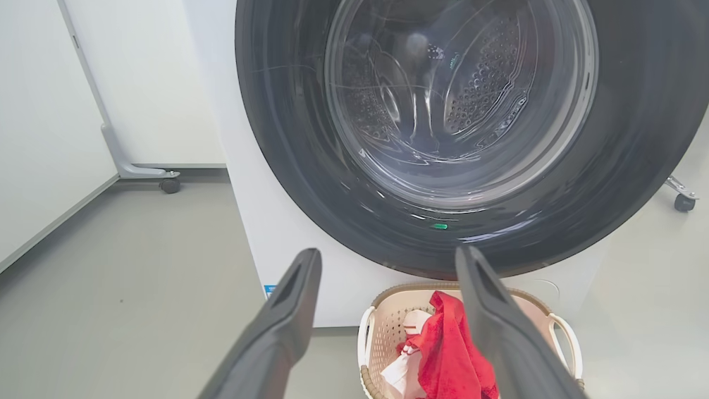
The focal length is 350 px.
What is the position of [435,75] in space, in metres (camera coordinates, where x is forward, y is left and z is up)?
(0.416, -0.098, 0.150)

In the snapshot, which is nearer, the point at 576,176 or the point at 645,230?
the point at 576,176

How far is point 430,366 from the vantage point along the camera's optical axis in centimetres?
40.9

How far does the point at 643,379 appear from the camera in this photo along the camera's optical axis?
49.5 cm

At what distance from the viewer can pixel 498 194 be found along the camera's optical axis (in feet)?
1.393

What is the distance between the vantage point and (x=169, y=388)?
546 millimetres

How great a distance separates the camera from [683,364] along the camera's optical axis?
51.1 cm

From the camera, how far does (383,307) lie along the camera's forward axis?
501mm

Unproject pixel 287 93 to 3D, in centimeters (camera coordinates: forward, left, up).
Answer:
(39.0, 7.4, 11.7)

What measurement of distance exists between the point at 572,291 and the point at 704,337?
0.282 m

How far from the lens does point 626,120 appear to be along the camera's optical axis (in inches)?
13.47

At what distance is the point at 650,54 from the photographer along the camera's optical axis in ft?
0.997

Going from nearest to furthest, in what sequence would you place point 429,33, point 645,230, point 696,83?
1. point 696,83
2. point 429,33
3. point 645,230

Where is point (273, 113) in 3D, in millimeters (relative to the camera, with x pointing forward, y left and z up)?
(390, 88, 93)

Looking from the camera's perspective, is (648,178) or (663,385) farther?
(663,385)

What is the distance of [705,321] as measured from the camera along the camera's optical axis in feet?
1.897

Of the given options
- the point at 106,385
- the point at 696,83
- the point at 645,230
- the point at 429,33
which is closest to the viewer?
the point at 696,83

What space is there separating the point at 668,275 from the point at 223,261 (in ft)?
3.170

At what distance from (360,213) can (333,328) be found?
27.3cm

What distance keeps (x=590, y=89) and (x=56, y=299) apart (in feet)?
3.222

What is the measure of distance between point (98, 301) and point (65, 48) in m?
0.635

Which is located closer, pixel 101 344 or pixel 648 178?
pixel 648 178

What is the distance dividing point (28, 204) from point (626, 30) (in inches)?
44.89
